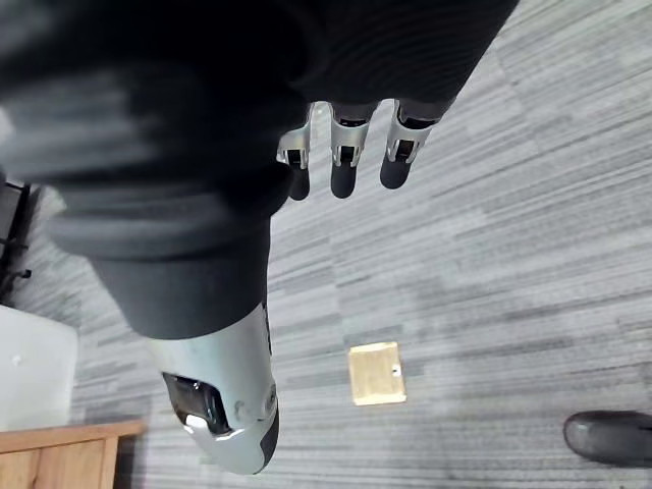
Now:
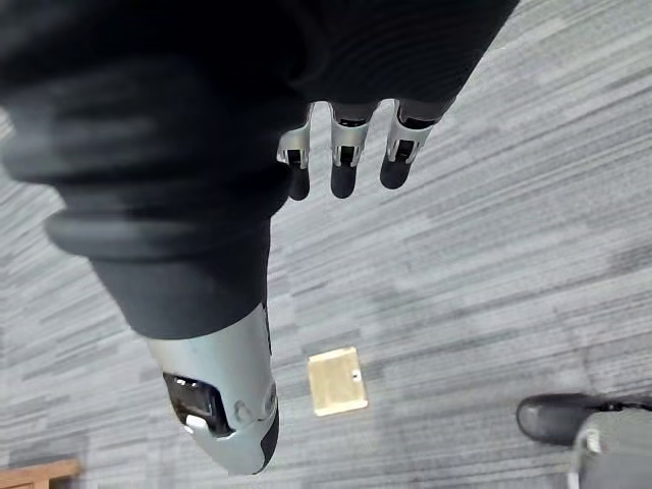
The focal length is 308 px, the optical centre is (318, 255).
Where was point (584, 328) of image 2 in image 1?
[647, 342]
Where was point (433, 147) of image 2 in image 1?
[493, 136]
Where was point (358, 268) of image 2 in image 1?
[403, 263]
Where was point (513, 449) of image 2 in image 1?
[556, 460]
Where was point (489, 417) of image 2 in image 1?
[534, 425]
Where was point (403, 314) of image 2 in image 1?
[449, 313]
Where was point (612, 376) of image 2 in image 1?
out of view
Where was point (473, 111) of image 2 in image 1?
[541, 96]
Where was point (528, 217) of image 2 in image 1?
[597, 218]
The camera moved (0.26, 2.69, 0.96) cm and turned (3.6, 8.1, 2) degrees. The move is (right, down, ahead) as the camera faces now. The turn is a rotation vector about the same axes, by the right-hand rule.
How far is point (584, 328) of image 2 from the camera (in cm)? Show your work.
In image 1: (647, 342)
Lens distortion: too large to triangulate
Estimated depth ≈ 48.9 cm
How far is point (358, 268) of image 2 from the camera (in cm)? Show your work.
In image 1: (403, 263)
Lens distortion: small
Corrected for the turn = (403, 263) rotated by (-3.6, -8.1, -2) degrees = (358, 280)
Disparity in y = 280 − 268 = 12 px
Pixels from centre = 280 − 255 = 25 px
Depth = (focal length × move down − pixels from centre × move ahead) ÷ disparity = (308 × 2.69 − 25 × 0.96) ÷ 12 = (828.52 − 24) ÷ 12 = 804.52 ÷ 12 = 67.0 cm
